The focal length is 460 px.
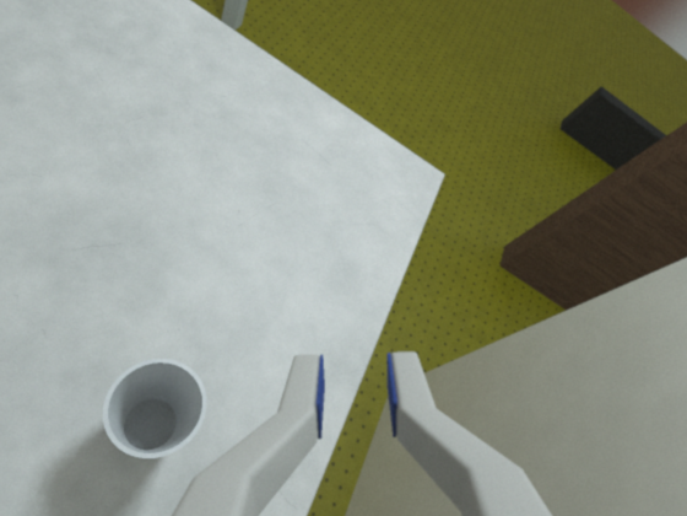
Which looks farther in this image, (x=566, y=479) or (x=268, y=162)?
(x=566, y=479)

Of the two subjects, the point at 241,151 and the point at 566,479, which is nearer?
the point at 241,151

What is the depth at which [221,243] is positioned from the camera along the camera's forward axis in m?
0.50

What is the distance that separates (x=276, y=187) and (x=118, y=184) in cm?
17.3

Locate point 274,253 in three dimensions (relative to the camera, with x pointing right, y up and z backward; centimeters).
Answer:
(-7.8, 0.5, -52.2)

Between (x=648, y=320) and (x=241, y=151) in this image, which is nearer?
(x=241, y=151)

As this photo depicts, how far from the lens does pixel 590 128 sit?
2401 millimetres

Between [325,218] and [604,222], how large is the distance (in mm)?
1253

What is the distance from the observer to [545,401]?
0.76m

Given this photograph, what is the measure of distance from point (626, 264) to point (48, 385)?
5.564ft

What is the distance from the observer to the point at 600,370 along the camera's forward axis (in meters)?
0.68

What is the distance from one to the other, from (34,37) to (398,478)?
3.387ft

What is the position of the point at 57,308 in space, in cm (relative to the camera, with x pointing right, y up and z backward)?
(-25.3, -4.5, -41.3)

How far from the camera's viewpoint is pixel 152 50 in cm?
58.1

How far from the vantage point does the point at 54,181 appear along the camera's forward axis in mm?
461

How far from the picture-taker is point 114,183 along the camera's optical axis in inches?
19.08

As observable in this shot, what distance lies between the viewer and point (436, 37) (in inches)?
93.89

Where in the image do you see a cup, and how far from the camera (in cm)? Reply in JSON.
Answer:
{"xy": [155, 408], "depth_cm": 40.5}
